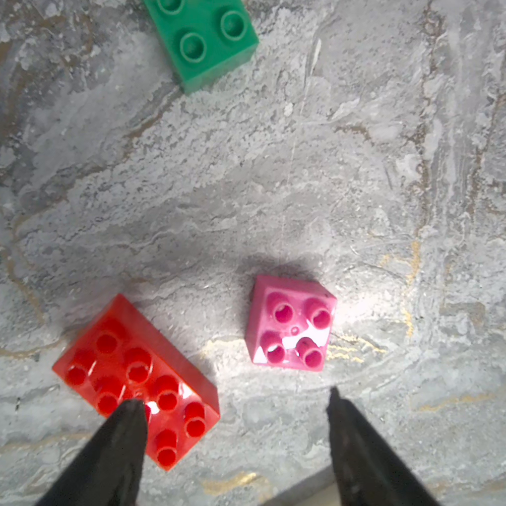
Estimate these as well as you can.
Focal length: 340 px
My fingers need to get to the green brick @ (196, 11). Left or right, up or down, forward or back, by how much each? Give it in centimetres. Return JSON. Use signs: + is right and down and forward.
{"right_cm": -1.5, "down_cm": -9.8, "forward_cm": 7.9}

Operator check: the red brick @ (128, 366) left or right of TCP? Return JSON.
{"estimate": "left"}

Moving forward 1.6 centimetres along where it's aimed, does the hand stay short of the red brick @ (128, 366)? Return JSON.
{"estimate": true}

